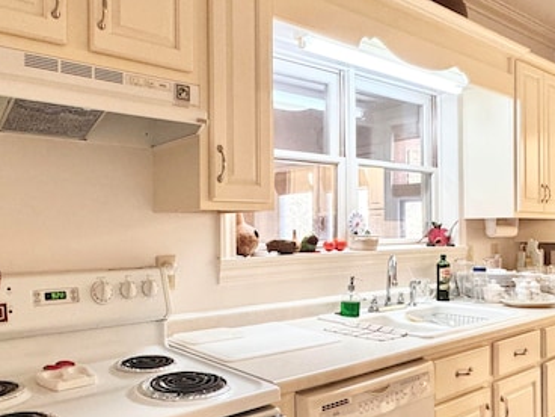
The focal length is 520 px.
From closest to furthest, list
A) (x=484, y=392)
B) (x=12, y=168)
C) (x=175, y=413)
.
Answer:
(x=175, y=413), (x=12, y=168), (x=484, y=392)

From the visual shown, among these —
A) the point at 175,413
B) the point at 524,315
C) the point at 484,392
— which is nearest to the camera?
the point at 175,413

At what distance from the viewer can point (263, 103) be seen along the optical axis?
1.82 m

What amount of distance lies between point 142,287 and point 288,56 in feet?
4.69

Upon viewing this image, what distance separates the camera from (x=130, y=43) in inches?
57.9

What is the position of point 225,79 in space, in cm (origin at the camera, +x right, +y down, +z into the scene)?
(-17, -42, 171)

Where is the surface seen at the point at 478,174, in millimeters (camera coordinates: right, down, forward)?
(1256, -209, 3368)

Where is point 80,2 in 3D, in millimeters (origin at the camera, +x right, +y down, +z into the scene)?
(-535, -557, 1393)

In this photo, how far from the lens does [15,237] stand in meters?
1.57

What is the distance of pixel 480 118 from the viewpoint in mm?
3385

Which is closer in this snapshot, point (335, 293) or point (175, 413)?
point (175, 413)

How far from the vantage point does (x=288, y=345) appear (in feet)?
6.01

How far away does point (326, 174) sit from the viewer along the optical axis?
2827mm

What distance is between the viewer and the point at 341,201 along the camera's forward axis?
9.32ft

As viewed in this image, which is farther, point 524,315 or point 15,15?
point 524,315

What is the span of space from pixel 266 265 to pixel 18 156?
107cm

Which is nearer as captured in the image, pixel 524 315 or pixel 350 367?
pixel 350 367

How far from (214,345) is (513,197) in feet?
7.35

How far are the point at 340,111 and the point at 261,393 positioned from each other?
1.88 meters

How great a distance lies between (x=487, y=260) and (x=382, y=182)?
935mm

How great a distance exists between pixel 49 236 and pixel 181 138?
54 cm

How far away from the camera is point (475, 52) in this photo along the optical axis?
2.93m

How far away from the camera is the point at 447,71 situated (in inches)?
104
